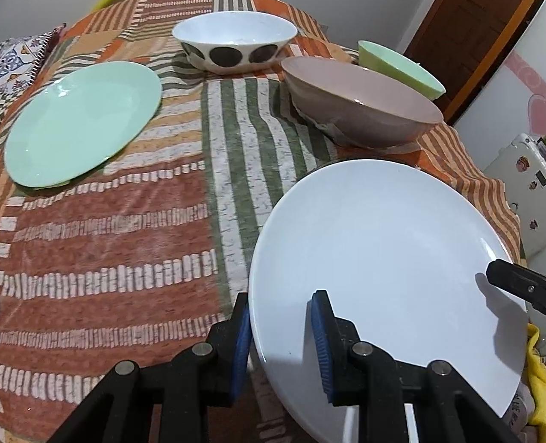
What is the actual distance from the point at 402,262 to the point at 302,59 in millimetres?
219

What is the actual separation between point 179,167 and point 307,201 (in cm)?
9.9

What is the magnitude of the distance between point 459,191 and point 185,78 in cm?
31.7

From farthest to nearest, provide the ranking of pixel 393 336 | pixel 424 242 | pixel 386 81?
pixel 386 81
pixel 424 242
pixel 393 336

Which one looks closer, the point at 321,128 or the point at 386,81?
the point at 321,128

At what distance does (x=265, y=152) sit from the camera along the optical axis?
7.55 inches

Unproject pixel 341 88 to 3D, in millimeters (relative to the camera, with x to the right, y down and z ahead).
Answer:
(73, -146, 254)

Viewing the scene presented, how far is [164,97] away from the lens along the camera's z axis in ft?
0.756

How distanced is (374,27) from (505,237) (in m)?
2.110

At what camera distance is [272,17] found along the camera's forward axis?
0.271 meters

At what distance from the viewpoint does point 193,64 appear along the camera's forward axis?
9.76 inches

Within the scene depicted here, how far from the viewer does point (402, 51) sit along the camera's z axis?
5.704ft

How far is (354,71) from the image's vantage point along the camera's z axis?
25.6 cm

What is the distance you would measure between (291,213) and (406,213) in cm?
8.7

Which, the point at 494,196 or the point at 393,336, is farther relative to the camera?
the point at 494,196

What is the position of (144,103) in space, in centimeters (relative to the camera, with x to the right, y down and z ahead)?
(-12.5, -11.5, 21.5)

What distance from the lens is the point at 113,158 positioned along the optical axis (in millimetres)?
179

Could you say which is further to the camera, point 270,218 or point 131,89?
point 131,89

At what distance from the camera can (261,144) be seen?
19.2cm

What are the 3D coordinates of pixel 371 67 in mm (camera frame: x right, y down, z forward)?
(126, -204, 284)

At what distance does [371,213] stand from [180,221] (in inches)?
4.87

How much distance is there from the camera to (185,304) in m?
0.141

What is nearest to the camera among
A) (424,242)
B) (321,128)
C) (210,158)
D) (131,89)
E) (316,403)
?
(316,403)
